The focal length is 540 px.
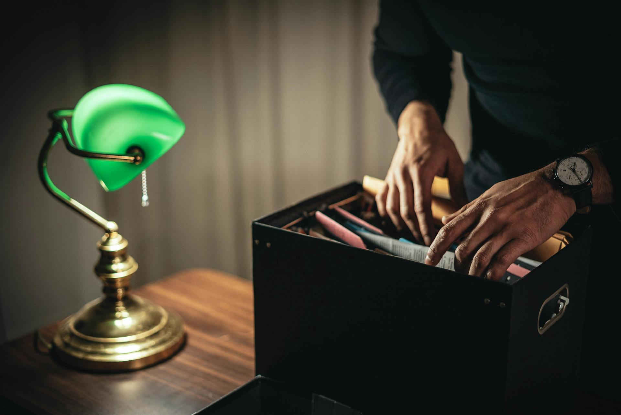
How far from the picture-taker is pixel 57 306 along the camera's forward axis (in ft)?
7.09

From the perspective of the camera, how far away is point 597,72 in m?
0.80

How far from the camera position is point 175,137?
33.7 inches

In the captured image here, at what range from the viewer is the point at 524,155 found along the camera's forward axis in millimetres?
918

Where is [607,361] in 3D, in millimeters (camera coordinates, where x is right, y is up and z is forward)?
(449, -233, 810)

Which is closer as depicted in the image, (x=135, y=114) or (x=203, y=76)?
(x=135, y=114)

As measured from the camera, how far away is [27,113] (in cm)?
193

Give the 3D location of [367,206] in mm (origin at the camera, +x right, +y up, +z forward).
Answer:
(96, 2, 891)

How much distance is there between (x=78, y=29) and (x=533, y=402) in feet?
6.95

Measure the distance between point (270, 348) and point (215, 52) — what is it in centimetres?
153

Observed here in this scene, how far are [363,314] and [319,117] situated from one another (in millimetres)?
1304

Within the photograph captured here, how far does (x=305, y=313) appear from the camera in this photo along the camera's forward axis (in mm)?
694

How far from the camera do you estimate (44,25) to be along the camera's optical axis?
1950 millimetres

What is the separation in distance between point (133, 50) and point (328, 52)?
880 millimetres

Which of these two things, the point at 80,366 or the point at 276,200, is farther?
the point at 276,200

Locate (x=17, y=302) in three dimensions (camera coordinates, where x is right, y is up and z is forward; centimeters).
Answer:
(-108, -35, 198)

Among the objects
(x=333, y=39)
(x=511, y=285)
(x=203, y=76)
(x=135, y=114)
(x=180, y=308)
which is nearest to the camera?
(x=511, y=285)

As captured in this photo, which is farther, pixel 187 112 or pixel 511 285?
pixel 187 112

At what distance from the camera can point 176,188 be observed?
230 cm

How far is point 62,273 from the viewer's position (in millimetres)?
2158

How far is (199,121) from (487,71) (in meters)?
1.44

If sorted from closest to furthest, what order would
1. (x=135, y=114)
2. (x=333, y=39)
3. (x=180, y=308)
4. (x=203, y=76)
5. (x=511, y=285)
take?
(x=511, y=285)
(x=135, y=114)
(x=180, y=308)
(x=333, y=39)
(x=203, y=76)

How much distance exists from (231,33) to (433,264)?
5.17ft
